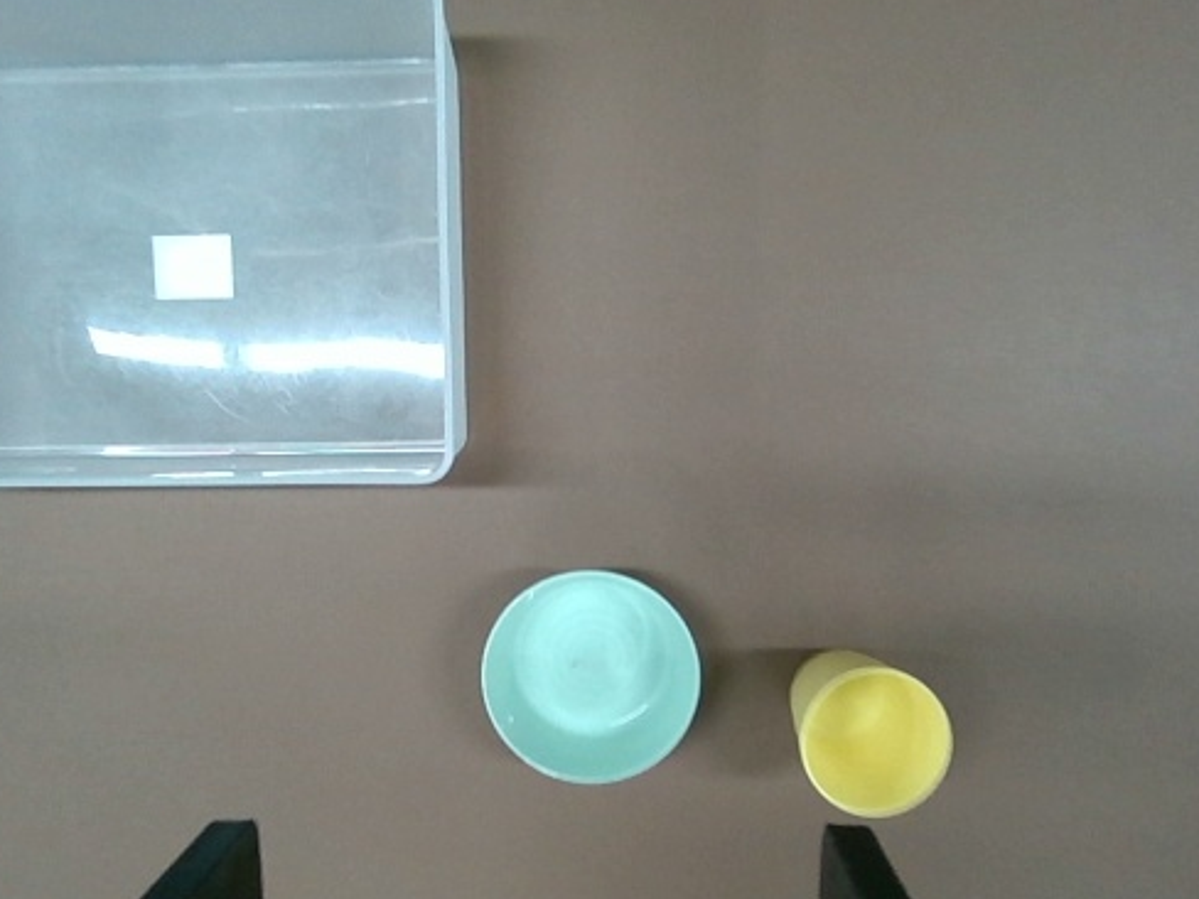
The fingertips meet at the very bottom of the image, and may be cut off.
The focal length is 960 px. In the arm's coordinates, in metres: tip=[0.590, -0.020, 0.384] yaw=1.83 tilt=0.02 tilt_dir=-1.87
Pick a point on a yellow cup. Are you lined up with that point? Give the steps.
Yellow cup: pixel (873, 730)
Going straight down, the gripper lands at: (596, 578)
Error right in the picture ~ 0.160 m
Error up in the picture ~ -0.092 m
Picture right, in the arm's axes = (cos(yaw), sin(yaw)) = (cos(1.83), sin(1.83)) = (-0.256, 0.967)
Picture up, in the arm's axes = (-sin(yaw), cos(yaw)) = (-0.967, -0.256)
Move = error right * picture right + error up * picture up = 0.160 * (-0.256, 0.967) + (-0.092) * (-0.967, -0.256) = (0.048, 0.178) m
New position = tip + move = (0.590, -0.020) + (0.048, 0.178) = (0.638, 0.158) m
Distance to move = sqrt(0.048**2 + 0.178**2) = 0.184 m
Lined up (within 0.02 m)? 0.184 >= 0.02, so no
